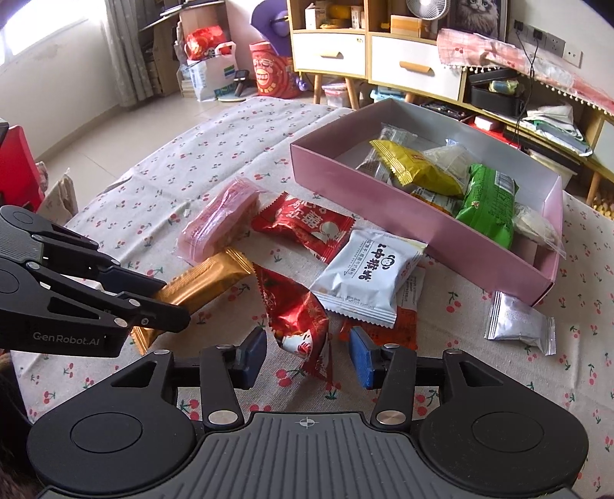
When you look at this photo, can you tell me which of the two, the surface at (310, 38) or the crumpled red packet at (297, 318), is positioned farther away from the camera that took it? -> The surface at (310, 38), by depth.
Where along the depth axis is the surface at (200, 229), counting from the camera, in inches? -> The depth is 8.7 inches.
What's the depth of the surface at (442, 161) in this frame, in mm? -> The camera is 238 millimeters from the surface at (442, 161).
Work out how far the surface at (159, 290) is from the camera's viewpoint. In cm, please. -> 18.6 centimeters.
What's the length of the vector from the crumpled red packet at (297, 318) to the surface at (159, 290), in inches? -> Somewhere around 4.5 inches.
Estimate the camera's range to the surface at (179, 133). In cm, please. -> About 129.6 centimeters from the camera.
